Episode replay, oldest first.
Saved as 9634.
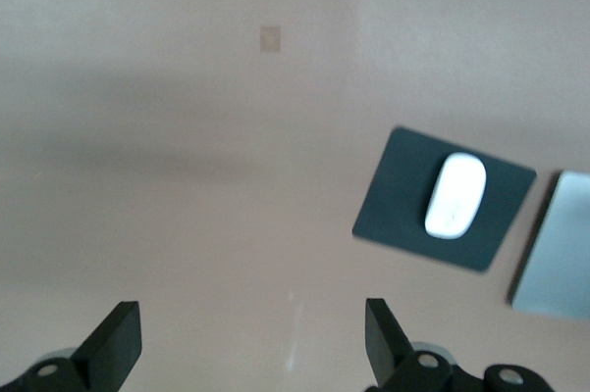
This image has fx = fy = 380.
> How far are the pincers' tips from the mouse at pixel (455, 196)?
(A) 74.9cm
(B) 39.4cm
B
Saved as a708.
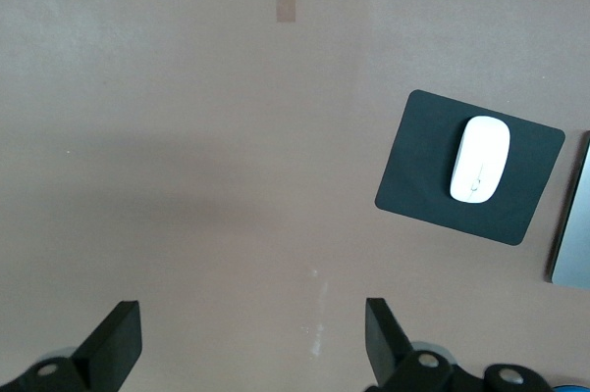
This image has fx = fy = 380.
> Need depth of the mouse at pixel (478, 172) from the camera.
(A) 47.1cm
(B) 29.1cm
A
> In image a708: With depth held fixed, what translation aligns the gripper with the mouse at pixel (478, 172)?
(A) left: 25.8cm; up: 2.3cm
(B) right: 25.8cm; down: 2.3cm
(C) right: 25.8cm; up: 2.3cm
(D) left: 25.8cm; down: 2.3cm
C
